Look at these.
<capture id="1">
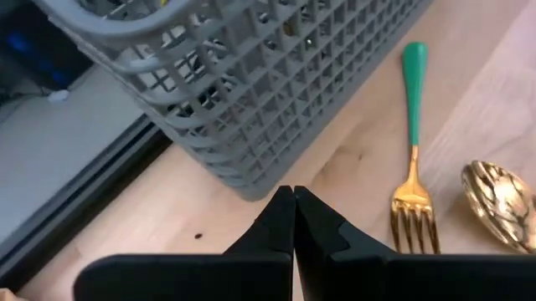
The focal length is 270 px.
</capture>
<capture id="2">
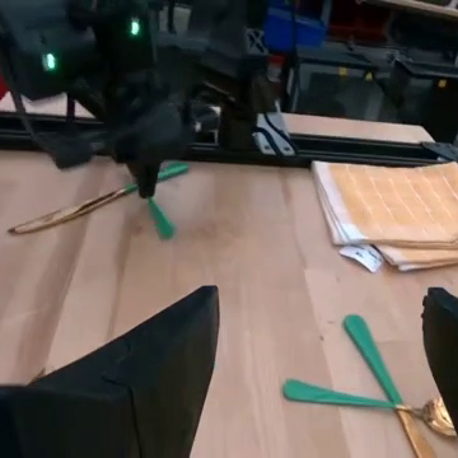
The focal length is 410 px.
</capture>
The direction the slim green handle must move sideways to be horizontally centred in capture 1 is left.
